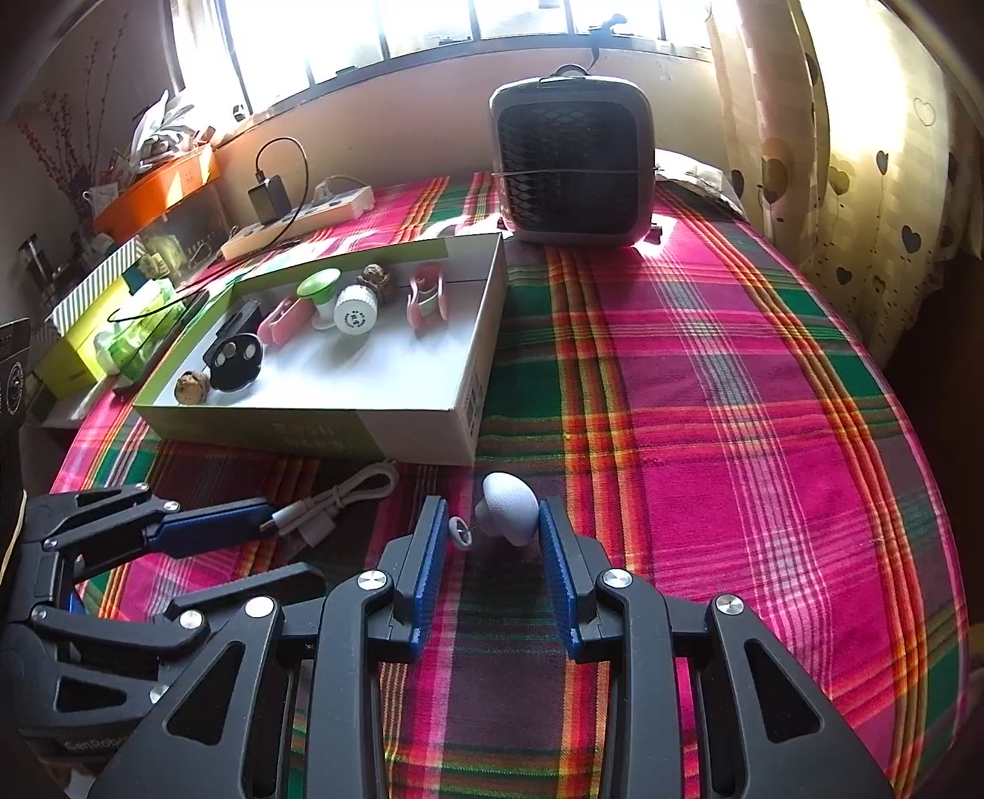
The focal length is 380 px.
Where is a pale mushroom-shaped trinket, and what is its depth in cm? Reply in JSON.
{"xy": [508, 507], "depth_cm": 11.2}
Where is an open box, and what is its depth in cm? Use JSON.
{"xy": [406, 431], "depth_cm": 13.6}
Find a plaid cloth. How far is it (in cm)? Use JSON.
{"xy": [708, 431], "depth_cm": 14.4}
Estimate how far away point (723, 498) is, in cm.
12.4
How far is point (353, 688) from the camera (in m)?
0.048
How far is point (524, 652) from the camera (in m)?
0.103
